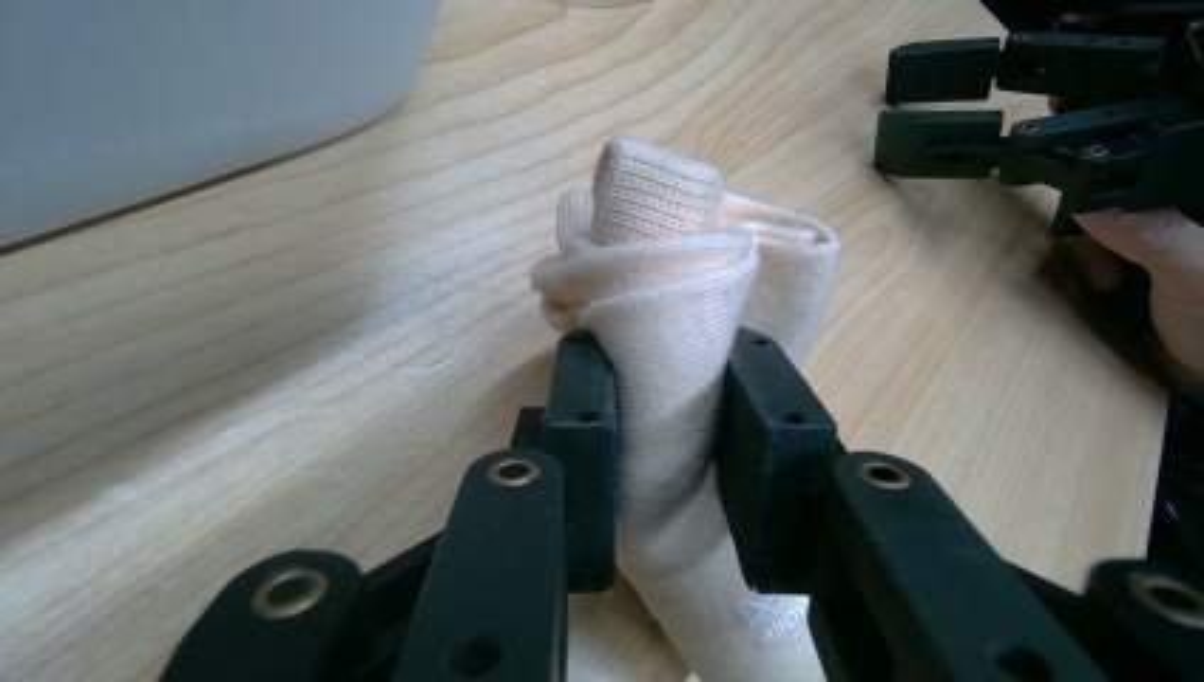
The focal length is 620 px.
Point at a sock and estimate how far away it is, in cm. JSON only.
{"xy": [688, 262], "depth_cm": 8.6}
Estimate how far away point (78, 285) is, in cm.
10.3
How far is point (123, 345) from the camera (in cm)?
10.2
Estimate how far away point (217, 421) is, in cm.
10.3
